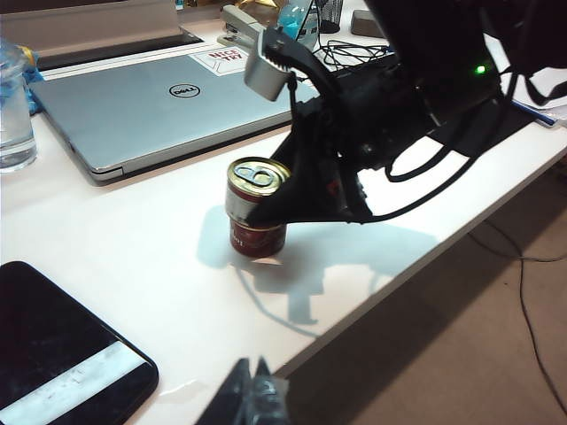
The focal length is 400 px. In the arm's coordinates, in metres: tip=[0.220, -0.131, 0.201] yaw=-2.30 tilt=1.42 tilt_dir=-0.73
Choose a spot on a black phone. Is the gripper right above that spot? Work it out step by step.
Black phone: pixel (69, 371)
Spot straight below the gripper: below the image
Error right in the image ~ -0.129 m
Error up in the image ~ 0.091 m
Image right, in the arm's axes = (cos(yaw), sin(yaw)) = (cos(-2.30), sin(-2.30)) = (-0.666, -0.746)
Image up, in the arm's axes = (-sin(yaw), cos(yaw)) = (0.746, -0.666)
Move = error right * image right + error up * image up = -0.129 * (-0.666, -0.746) + 0.091 * (0.746, -0.666) = (0.154, 0.036) m
New position = tip + move = (0.220, -0.131) + (0.154, 0.036) = (0.374, -0.095) m
Distance to move = sqrt(0.154**2 + 0.036**2) = 0.158 m
Lined up (within 0.02 m)? 0.158 >= 0.02, so no
